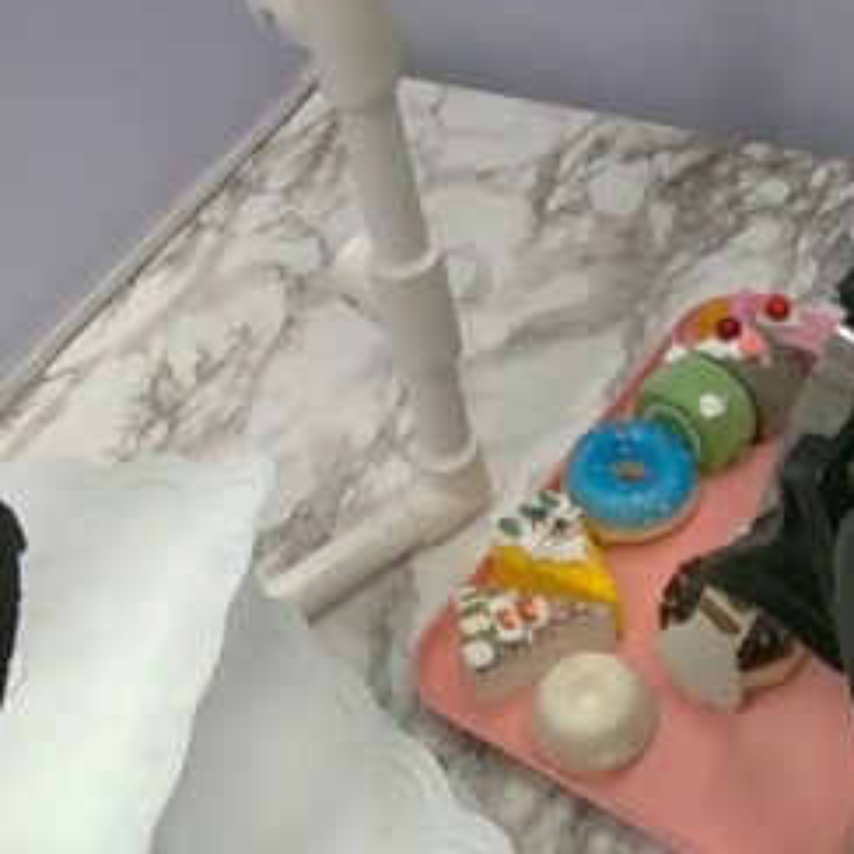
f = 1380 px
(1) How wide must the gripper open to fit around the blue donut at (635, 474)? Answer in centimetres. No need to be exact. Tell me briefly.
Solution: Somewhere near 7 centimeters.
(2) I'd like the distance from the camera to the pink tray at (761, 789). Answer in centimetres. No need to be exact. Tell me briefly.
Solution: Approximately 59 centimeters.
